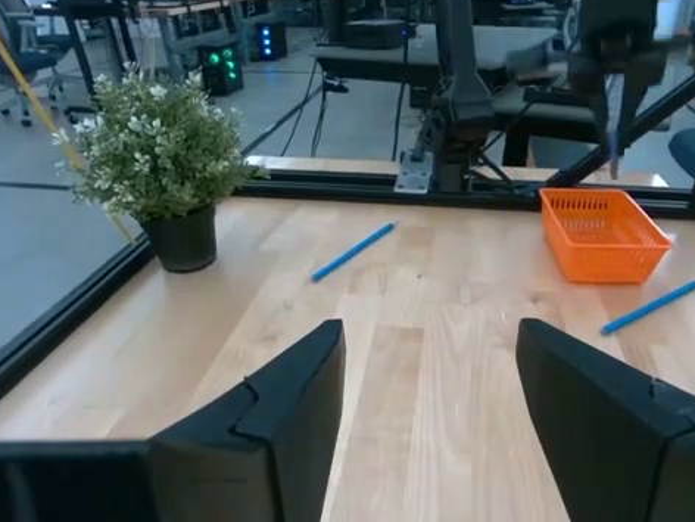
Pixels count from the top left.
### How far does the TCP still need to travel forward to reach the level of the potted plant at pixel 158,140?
0.355 m

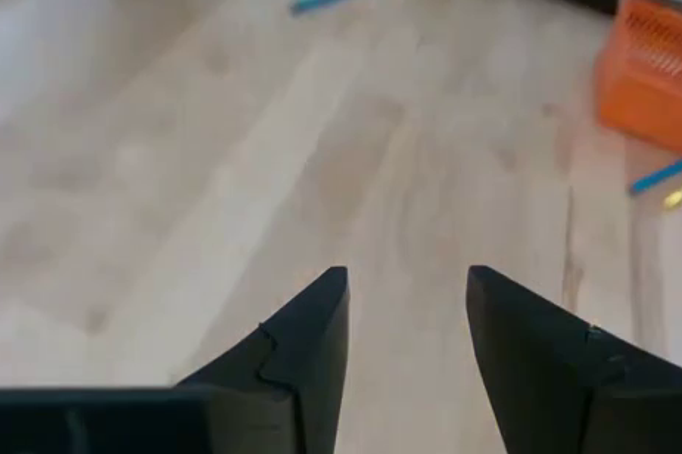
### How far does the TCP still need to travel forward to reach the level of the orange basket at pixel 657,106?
0.301 m

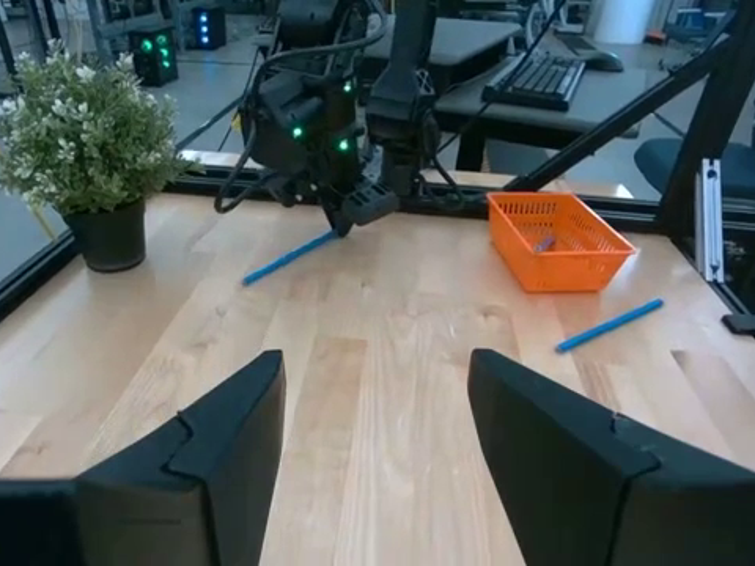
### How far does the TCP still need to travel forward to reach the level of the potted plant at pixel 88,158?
0.366 m

